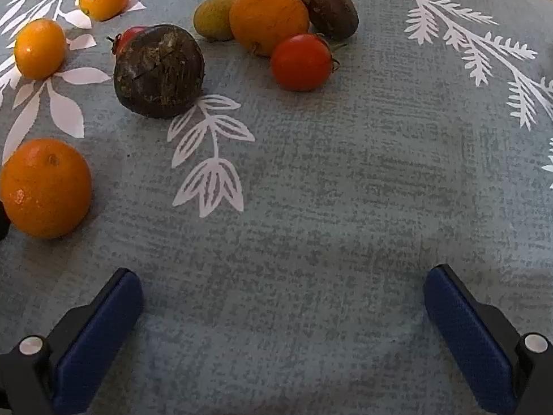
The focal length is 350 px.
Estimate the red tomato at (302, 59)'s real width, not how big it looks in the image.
2.7 centimeters.
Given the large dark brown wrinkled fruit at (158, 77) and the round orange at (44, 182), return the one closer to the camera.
The round orange.
